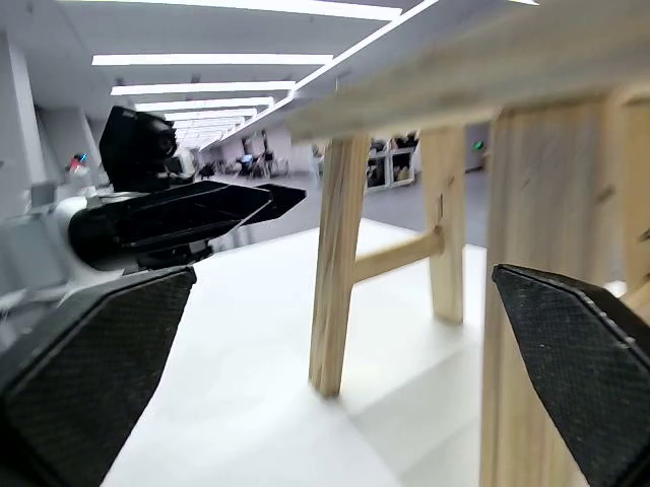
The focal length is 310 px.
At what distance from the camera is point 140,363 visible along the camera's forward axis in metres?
0.073

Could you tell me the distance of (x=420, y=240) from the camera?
0.322 m

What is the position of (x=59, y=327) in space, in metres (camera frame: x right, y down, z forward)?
(-0.052, 0.013, 0.057)

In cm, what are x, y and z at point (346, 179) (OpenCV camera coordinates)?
(0.8, -6.0, 23.0)

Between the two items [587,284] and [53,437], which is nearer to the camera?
[53,437]

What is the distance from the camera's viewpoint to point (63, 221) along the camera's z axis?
0.199m

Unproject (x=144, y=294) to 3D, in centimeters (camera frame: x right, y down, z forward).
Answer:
(-4.6, 0.9, 7.4)

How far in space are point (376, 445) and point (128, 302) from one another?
0.734 feet

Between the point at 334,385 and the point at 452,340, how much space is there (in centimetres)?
14.0

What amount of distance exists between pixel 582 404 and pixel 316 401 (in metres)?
0.247

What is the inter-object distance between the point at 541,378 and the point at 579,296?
0.081 ft

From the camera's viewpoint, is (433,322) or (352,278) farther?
(433,322)

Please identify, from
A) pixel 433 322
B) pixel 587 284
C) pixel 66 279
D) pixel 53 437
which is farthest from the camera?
pixel 433 322

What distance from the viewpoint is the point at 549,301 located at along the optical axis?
0.238ft

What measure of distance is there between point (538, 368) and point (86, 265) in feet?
0.829

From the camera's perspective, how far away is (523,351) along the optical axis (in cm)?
8.5

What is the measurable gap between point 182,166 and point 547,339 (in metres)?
0.253

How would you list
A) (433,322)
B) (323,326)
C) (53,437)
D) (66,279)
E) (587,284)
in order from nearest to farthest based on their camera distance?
1. (53,437)
2. (587,284)
3. (66,279)
4. (323,326)
5. (433,322)

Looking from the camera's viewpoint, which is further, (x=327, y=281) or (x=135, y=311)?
(x=327, y=281)

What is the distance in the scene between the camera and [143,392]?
75mm

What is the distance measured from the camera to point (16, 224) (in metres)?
0.192

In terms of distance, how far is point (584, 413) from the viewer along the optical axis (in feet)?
0.206

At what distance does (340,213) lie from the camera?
239mm
